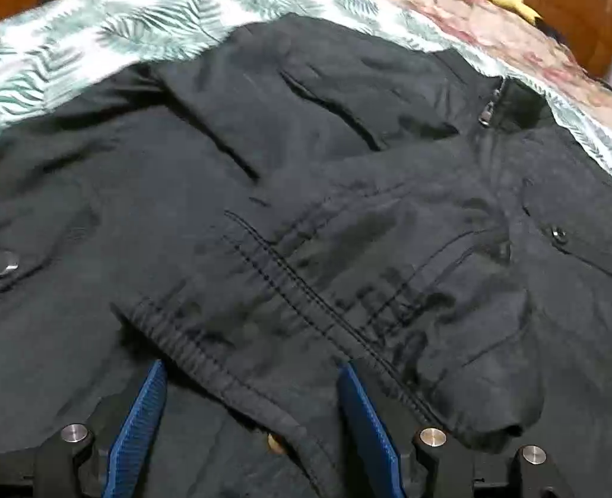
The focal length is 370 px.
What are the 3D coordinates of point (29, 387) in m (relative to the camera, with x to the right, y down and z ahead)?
(-0.087, 0.044, 0.086)

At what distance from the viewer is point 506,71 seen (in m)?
0.54

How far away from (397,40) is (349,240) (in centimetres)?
46.2

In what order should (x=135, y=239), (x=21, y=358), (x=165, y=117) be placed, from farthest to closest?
(x=165, y=117), (x=135, y=239), (x=21, y=358)

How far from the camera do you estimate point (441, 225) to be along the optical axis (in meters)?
0.13

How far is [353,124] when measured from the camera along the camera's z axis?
221mm

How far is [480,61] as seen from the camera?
0.52 m

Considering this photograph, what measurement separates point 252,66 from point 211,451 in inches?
9.93

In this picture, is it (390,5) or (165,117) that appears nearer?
(165,117)

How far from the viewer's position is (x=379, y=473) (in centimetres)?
6.8

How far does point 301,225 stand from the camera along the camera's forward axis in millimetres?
115

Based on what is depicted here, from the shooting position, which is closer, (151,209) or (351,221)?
(351,221)

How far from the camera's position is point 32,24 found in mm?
338

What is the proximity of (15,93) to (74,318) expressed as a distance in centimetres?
23.6

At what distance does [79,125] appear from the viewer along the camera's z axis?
0.18 metres

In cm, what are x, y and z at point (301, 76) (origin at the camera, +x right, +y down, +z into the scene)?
(0.0, -12.8, 25.3)

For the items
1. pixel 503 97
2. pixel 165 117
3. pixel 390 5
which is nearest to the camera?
pixel 165 117

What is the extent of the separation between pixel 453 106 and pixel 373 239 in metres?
0.25

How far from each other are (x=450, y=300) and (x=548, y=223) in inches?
6.90

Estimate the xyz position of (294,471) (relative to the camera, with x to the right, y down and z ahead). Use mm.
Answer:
(-2, 66, 94)

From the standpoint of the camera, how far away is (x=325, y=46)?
0.30m

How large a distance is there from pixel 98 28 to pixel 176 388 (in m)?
0.35

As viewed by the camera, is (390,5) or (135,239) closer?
(135,239)
